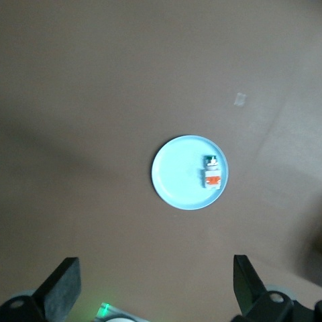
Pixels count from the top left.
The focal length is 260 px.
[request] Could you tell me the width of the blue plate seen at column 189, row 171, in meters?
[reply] 0.187 meters.
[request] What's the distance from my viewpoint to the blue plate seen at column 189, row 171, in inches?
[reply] 25.4 inches.
